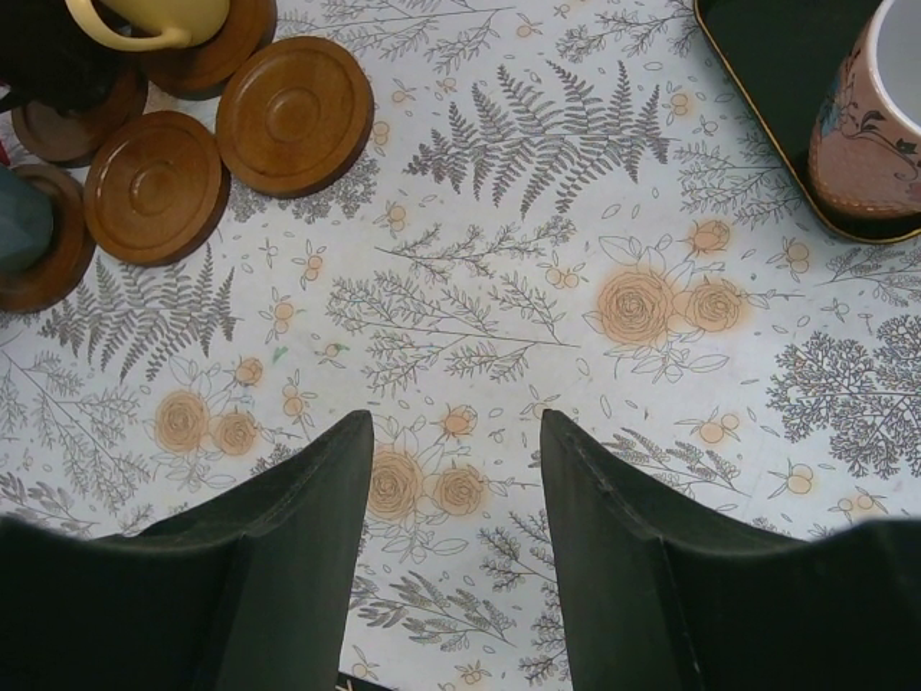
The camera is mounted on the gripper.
<question>If this photo were flipped vertically, which side would the grey-blue cup be on, left or right?</question>
<answer>Left.</answer>
<question>Say someone nudges the brown coaster near (295, 111) straight away from the middle of the picture. Would it slide left or right?</question>
<answer>Left.</answer>
<question>If the camera panned left, would the brown coaster near (295, 111)'s distance from the centre of the view grow?</question>
<answer>No.</answer>
<question>From the wrist camera's view, which side of the grey-blue cup faces toward the gripper: left or right?</question>
<answer>Right.</answer>
